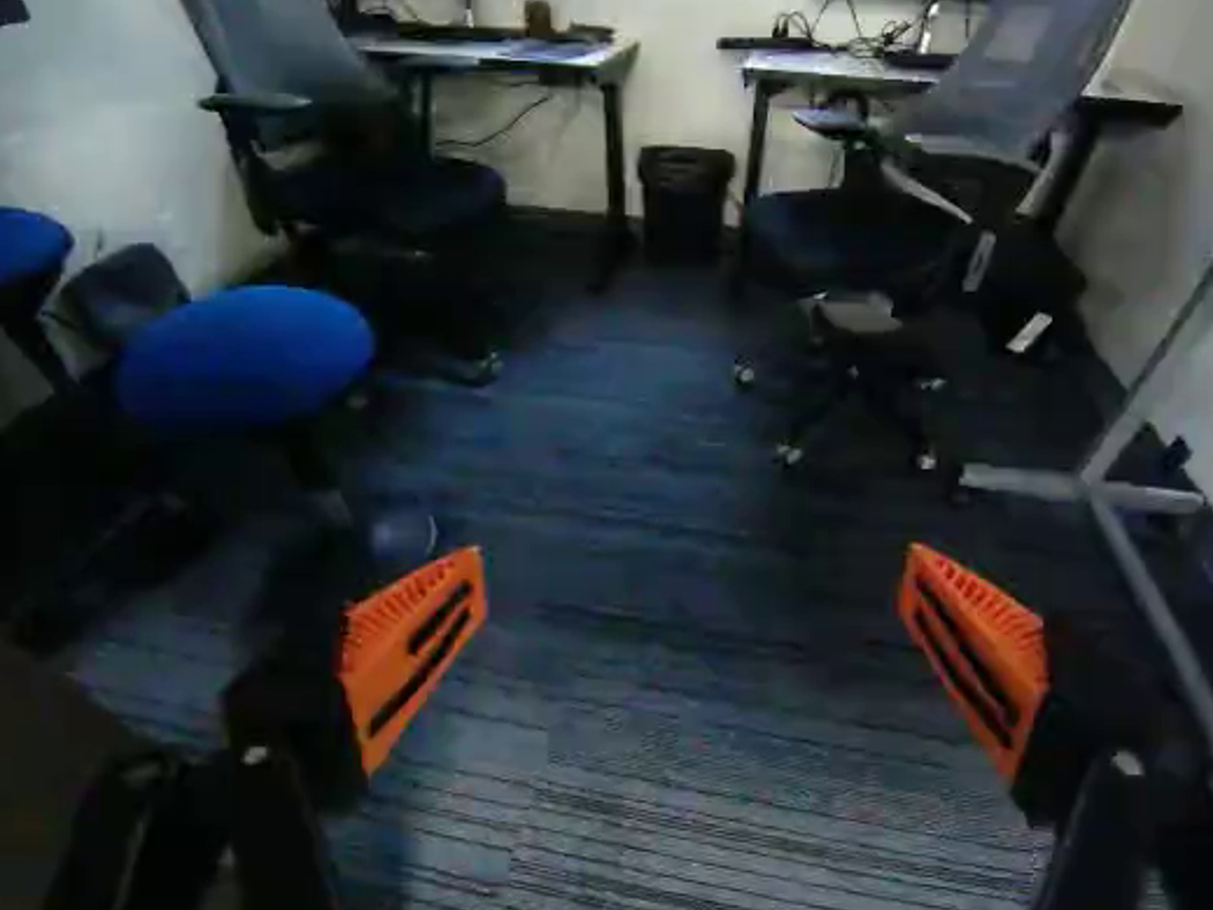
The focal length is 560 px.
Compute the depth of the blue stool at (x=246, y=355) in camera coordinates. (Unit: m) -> 0.760 m
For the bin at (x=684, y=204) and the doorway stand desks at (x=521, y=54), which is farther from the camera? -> The bin
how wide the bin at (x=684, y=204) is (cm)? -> 31.5 cm
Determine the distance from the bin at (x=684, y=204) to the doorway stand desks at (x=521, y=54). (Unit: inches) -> 29.3 in
